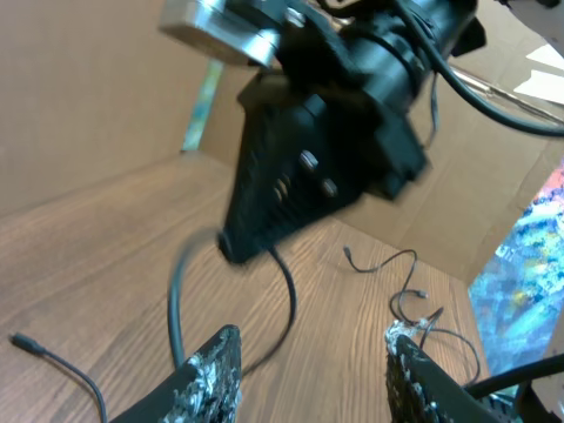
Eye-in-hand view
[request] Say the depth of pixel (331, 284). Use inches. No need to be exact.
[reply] 28 in
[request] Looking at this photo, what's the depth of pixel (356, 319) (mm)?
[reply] 659 mm
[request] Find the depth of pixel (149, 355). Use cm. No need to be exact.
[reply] 46 cm
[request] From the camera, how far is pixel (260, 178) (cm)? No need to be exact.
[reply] 18 cm
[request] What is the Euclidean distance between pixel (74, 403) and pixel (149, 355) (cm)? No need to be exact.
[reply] 9 cm
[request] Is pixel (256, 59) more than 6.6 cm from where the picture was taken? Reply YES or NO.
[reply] YES
